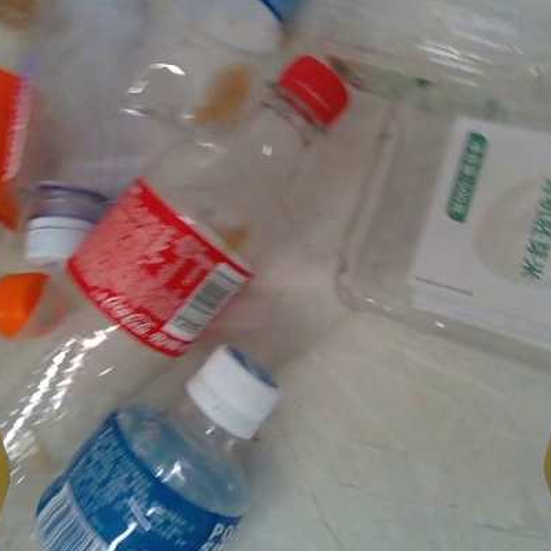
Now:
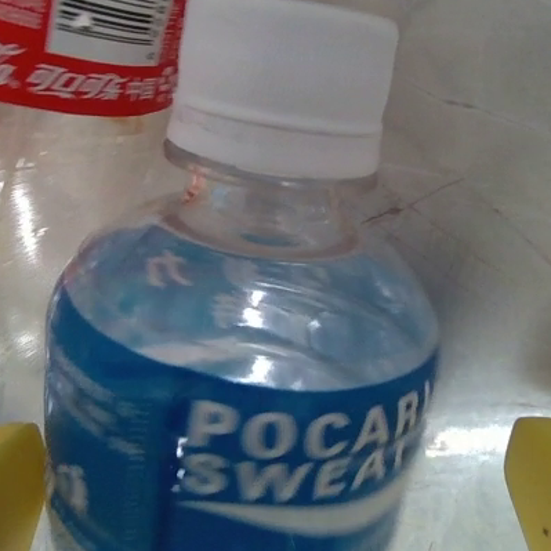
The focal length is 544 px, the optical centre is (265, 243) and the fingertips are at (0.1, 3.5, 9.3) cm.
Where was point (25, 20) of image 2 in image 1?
[162, 317]
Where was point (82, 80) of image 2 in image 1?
[167, 341]
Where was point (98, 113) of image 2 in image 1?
[165, 353]
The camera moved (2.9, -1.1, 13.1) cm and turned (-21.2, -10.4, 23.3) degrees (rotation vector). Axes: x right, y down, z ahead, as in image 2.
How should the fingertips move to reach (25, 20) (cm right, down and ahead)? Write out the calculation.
Match in image 1: (162, 317)
Lens distortion: small
With the camera's turn undone = (162, 317) rotated by (21.2, 10.4, -23.3) degrees = (256, 133)
Shift in x = 256 − 25 = 231 px
Pixels from centre = 256 − 265 = -9 px
Depth = (focal length × move right − pixels from centre × move ahead) / shift = (544 × 2.9 − (-9) × 13.1) / 231 = (1577.6 − (-117.9)) / 231 = 1695.5 / 231 = 7.3 cm
Right of the camera = (x − centre x) × depth / focal length = (25 − 265) × 7.3 / 544 = -3.2 cm
Down from the camera = (y − centre y) × depth / focal length = (20 − 243) × 7.3 / 544 = -3.0 cm
Offset = (right, down, depth) − fingertips = (-3.2, -3.0, 7.3) − (0.1, 3.5, 9.3) = (-3.3, -6.5, -2.0) cm
Between the fingers? no
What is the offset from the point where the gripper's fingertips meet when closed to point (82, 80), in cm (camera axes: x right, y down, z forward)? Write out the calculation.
Match in image 1: (167, 341)
Lens distortion: small
With the camera's turn undone = (167, 341) rotated by (21.2, 10.4, -23.3) degrees = (271, 153)
Shift in x = 271 − 82 = 189 px
Pixels from centre = 271 − 265 = 6 px
Depth = (focal length × move right − pixels from centre × move ahead) / shift = (544 × 2.9 − 6 × 13.1) / 189 = (1577.6 − 78.6) / 189 = 1499 / 189 = 7.9 cm
Right of the camera = (x − centre x) × depth / focal length = (82 − 265) × 7.9 / 544 = -2.7 cm
Down from the camera = (y − centre y) × depth / focal length = (80 − 243) × 7.9 / 544 = -2.4 cm
Offset = (right, down, depth) − fingertips = (-2.7, -2.4, 7.9) − (0.1, 3.5, 9.3) = (-2.8, -5.9, -1.4) cm
Between the fingers? no
